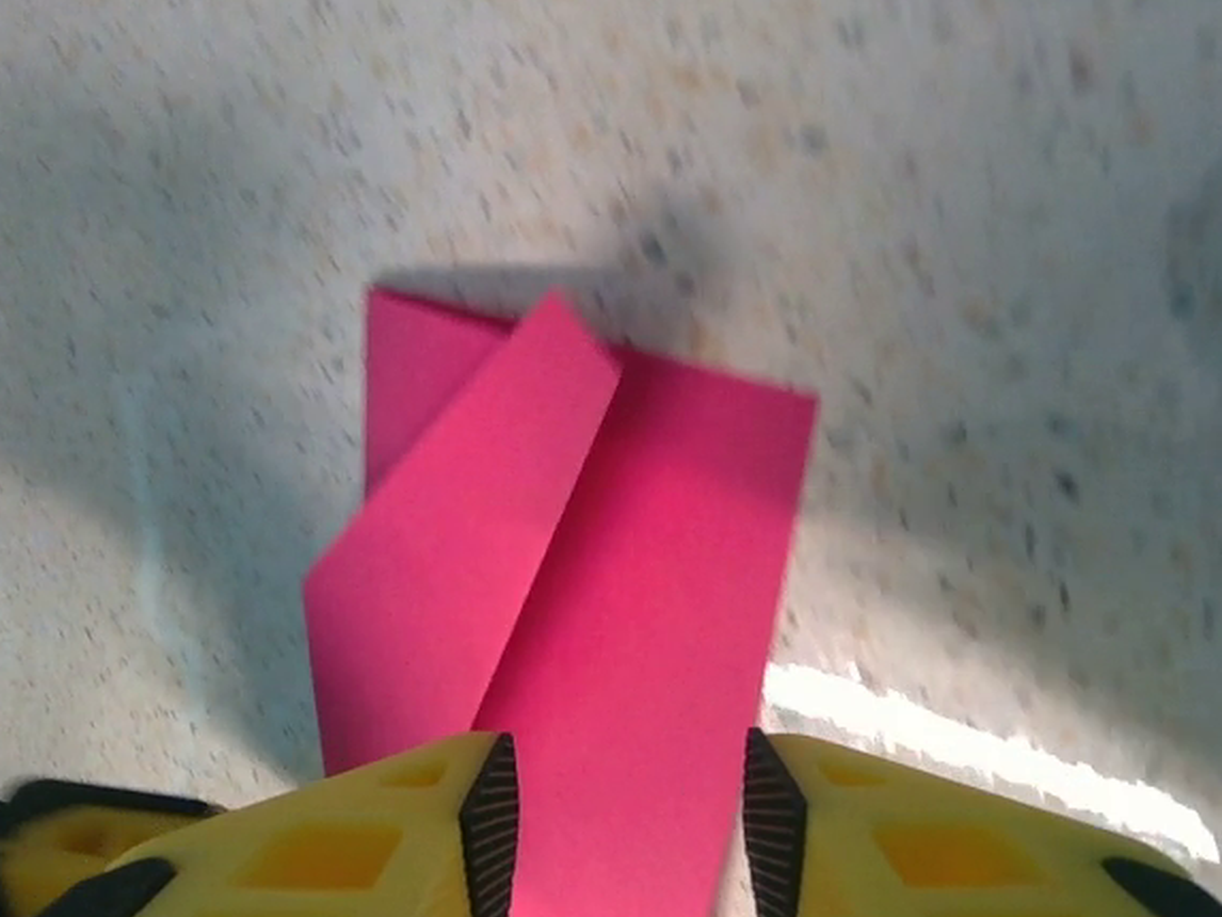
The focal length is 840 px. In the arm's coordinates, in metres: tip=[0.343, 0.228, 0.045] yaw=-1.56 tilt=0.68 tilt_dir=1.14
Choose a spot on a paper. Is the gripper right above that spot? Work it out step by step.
Paper: pixel (623, 683)
Going straight down, the gripper lands at: (785, 656)
Gap right in the image ≈ -0.030 m
Gap up in the image ≈ -0.013 m
Image right, in the arm's axes = (cos(yaw), sin(yaw)) = (cos(-1.56), sin(-1.56)) = (0.011, -1.000)
Image up, in the arm's axes = (-sin(yaw), cos(yaw)) = (1.000, 0.011)
Move = gap right × image right + gap up × image up = -0.030 × (0.011, -1.000) + (-0.013) × (1.000, 0.011) = (-0.013, 0.030) m
New position = tip + move = (0.343, 0.228) + (-0.013, 0.030) = (0.330, 0.258) m
Length of the move = √((-0.013)² + 0.030²) = 0.033 m
Lined up (within 0.02 m)? 0.033 ≥ 0.02, so no
